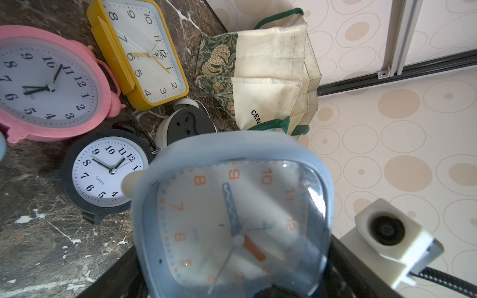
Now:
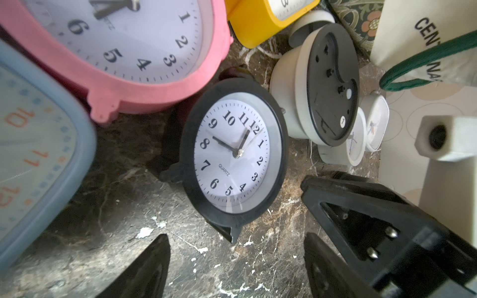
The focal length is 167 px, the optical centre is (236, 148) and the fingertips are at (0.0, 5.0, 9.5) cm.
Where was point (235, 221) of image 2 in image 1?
[99, 211]
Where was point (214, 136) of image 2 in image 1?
[93, 159]
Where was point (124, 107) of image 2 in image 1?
[30, 137]
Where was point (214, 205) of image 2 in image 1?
[85, 200]
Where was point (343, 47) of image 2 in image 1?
[200, 119]
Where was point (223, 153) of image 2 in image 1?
[101, 170]
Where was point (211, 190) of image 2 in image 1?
[86, 192]
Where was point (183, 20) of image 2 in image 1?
[83, 97]
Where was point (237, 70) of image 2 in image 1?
[125, 123]
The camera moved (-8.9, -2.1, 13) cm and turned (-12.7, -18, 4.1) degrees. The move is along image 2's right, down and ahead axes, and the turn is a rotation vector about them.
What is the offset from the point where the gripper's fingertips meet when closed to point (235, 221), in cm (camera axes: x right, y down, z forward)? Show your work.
In image 1: (99, 211)
Lens distortion: small
Without the rotation = (99, 211) rotated by (12.7, 18, -4.1) degrees = (178, 170)
Shift in x = 178 − 235 = -57 px
Pixels from centre = 178 − 236 = -58 px
Depth = (focal length × move right − pixels from centre × move ahead) / shift = (167 × (-8.9) − (-58) × 13) / (-57) = (-1486.3 − (-754)) / (-57) = -732.3 / (-57) = 12.8 cm
Right of the camera ≈ -0.1 cm
Down from the camera ≈ 5.3 cm
Offset = (right, down, depth) − fingertips = (-0.1, 5.3, 12.8) − (0.0, 5.0, 9.5) = (-0.1, 0.3, 3.3) cm
Would closing now pinch that exact spot? no
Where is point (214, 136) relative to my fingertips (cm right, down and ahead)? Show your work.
In image 1: (93, 159)
Lens distortion: small
Without the rotation = (93, 159) rotated by (12.7, 18, -4.1) degrees = (166, 130)
Shift in x = 166 − 214 = -48 px
Pixels from centre = 166 − 236 = -70 px
Depth = (focal length × move right − pixels from centre × move ahead) / shift = (167 × (-8.9) − (-70) × 13) / (-48) = (-1486.3 − (-910)) / (-48) = -576.3 / (-48) = 12.0 cm
Right of the camera = (x − centre x) × depth / focal length = (214 − 236) × 12.0 / 167 = -1.6 cm
Down from the camera = (y − centre y) × depth / focal length = (136 − 148) × 12.0 / 167 = -0.9 cm
Offset = (right, down, depth) − fingertips = (-1.6, -0.9, 12.0) − (0.0, 5.0, 9.5) = (-1.6, -5.9, 2.5) cm
Would closing now pinch that exact spot? no
